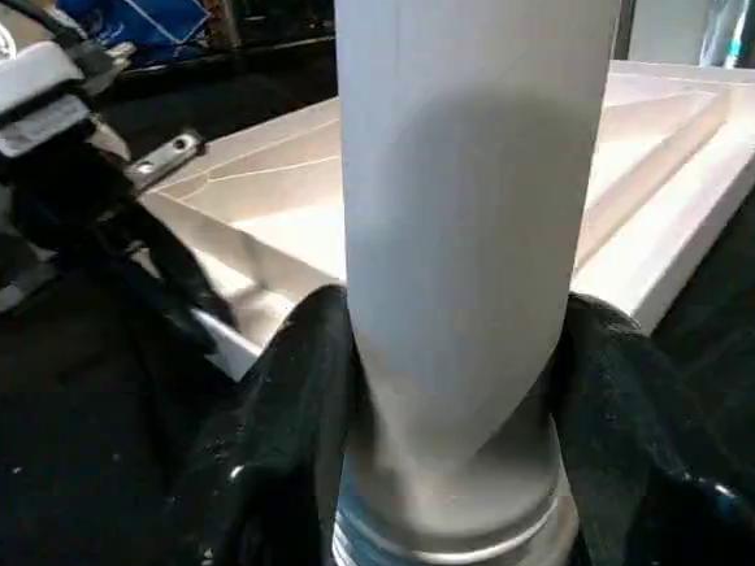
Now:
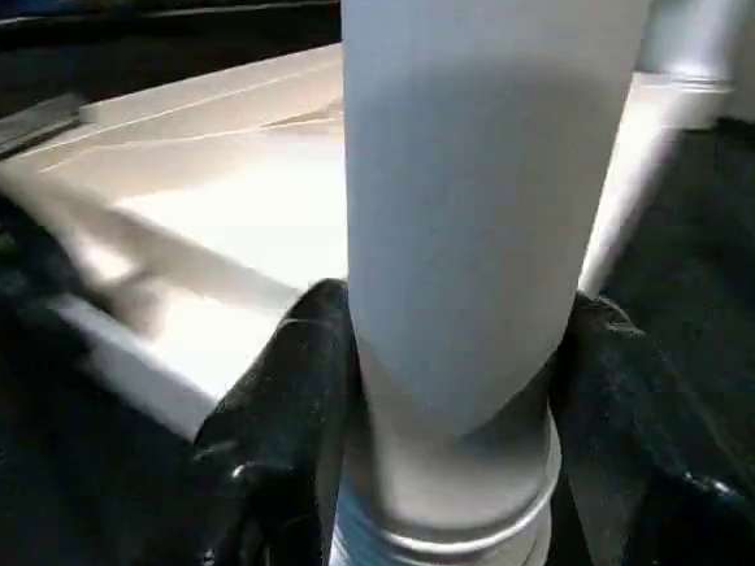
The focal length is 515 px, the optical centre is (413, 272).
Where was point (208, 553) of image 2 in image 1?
on the gripper
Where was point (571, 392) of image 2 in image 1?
on the gripper
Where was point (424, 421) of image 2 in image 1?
moved
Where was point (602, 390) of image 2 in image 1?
on the gripper
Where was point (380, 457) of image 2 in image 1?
moved
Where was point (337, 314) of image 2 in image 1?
on the gripper
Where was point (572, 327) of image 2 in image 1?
on the gripper
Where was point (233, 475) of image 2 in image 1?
on the gripper
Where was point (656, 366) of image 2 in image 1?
on the gripper
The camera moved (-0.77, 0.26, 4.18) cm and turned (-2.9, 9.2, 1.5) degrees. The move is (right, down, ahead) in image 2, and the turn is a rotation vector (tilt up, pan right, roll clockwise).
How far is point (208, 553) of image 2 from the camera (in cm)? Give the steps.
Same point in image 1: it moves with the camera, so can't triangulate
Estimated depth: about 3.9 cm
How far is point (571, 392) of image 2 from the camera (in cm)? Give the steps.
Same point in image 1: it moves with the camera, so can't triangulate
Estimated depth: about 7.1 cm
